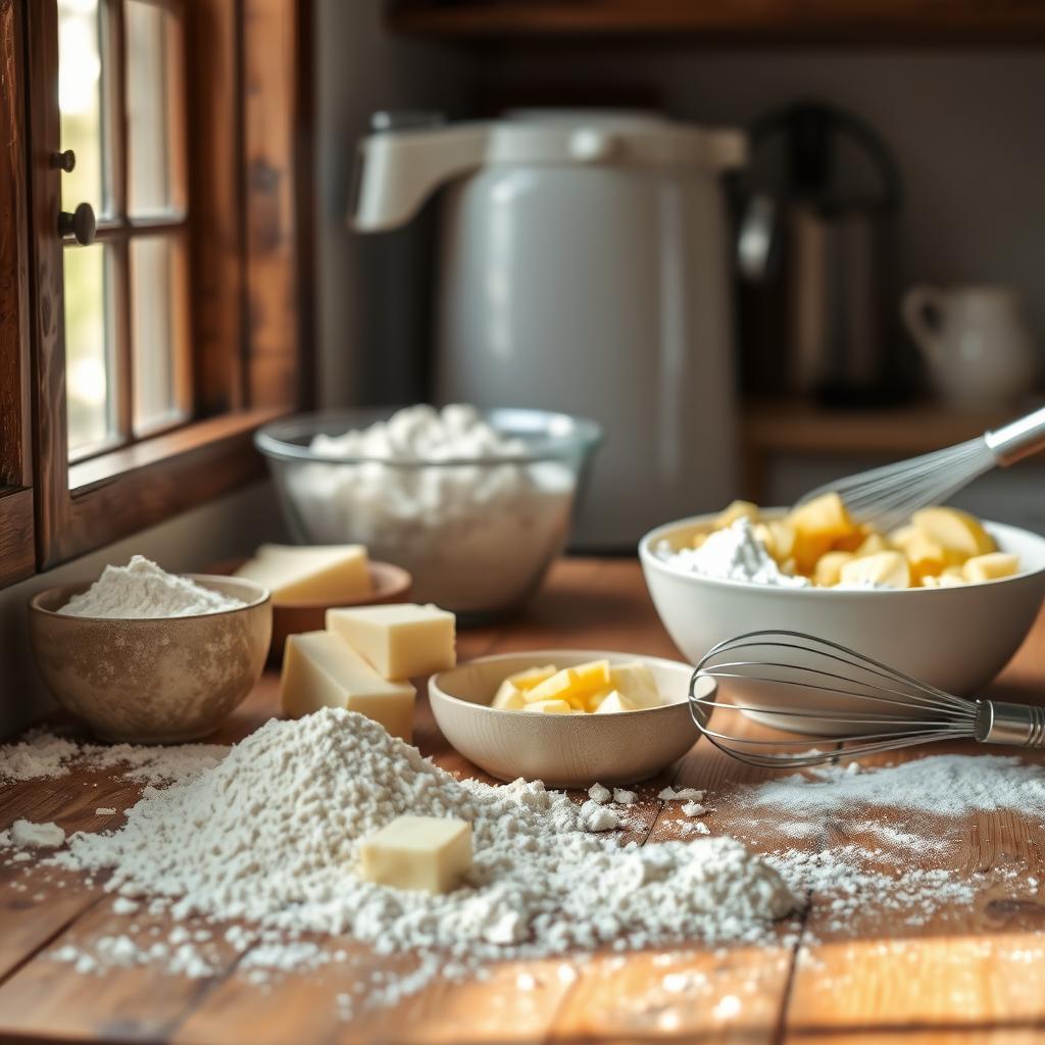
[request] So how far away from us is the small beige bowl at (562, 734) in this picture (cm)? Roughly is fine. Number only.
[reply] 120
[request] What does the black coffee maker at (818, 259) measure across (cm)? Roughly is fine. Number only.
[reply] 14
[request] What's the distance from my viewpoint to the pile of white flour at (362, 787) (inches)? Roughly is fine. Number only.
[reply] 45
